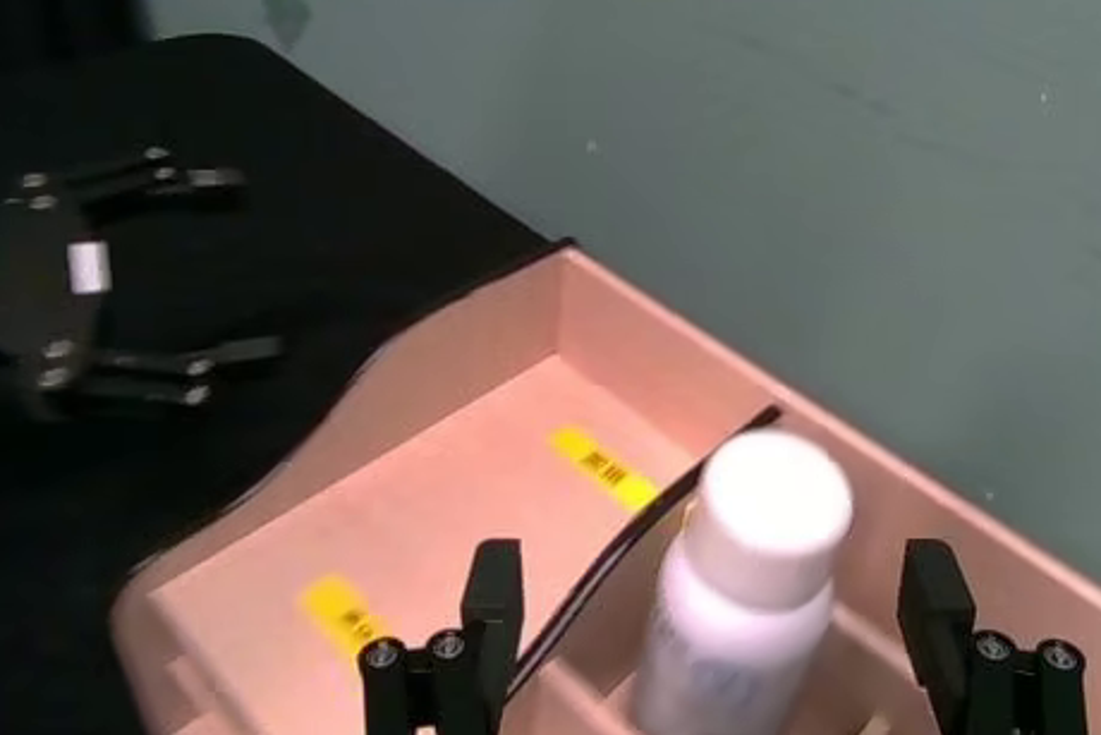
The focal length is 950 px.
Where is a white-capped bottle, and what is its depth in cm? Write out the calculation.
Pixel: (747, 575)
Edge pixels: (658, 577), (828, 615)
Apparent size = √((828 - 658)² + (615 - 577)²) = 174 px
Actual size ≈ 4.2 cm
Distance = focal length · actual size / apparent size = 950 · 4.2 / 174 = 22.9 cm
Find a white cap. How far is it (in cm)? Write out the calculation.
Pixel: (767, 527)
Edge pixels: (737, 602), (799, 438)
Apparent size = √((799 - 737)² + (602 - 438)²) = 175 px
Actual size ≈ 4.0 cm
Distance = focal length · actual size / apparent size = 950 · 4.0 / 175 = 21.7 cm
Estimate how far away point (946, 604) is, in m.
0.14
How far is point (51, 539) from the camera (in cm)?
38.6
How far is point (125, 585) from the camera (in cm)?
27.7
